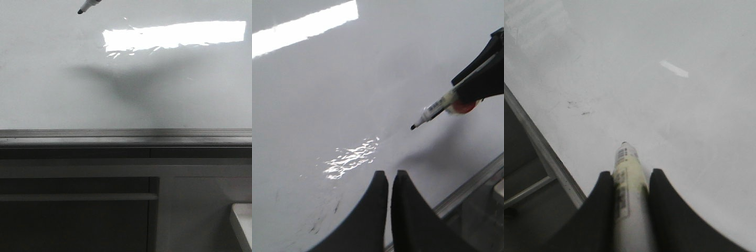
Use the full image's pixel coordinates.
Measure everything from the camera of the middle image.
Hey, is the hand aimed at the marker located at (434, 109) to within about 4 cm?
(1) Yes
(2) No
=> 2
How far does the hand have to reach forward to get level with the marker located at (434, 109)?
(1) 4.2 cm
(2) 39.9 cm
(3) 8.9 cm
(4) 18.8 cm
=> 4
